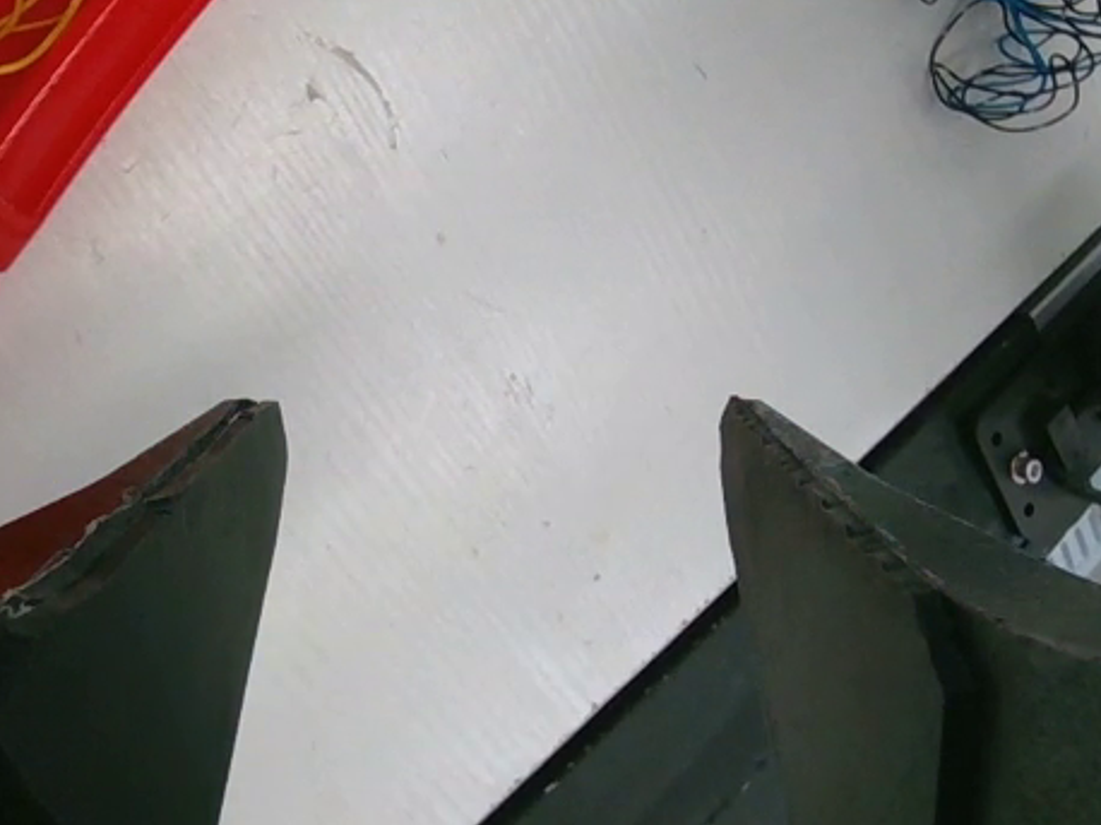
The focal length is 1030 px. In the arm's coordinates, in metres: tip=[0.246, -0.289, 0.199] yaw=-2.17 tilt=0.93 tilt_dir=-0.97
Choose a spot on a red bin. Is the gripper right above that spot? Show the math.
Red bin: pixel (102, 46)
Going straight down, the gripper lands at: (239, 350)
Gap right in the picture ≈ -0.041 m
Gap up in the picture ≈ 0.078 m
Picture right, in the arm's axes = (cos(yaw), sin(yaw)) = (cos(-2.17), sin(-2.17)) = (-0.564, -0.826)
Picture up, in the arm's axes = (-sin(yaw), cos(yaw)) = (0.826, -0.564)
Move = gap right · picture right + gap up · picture up = -0.041 · (-0.564, -0.826) + 0.078 · (0.826, -0.564) = (0.088, -0.010) m
Target = tip + move = (0.246, -0.289) + (0.088, -0.010) = (0.334, -0.299) m
Distance to move = √(0.088² + (-0.010)²) = 0.089 m
Lined up (within 0.02 m)? 0.089 ≥ 0.02, so no
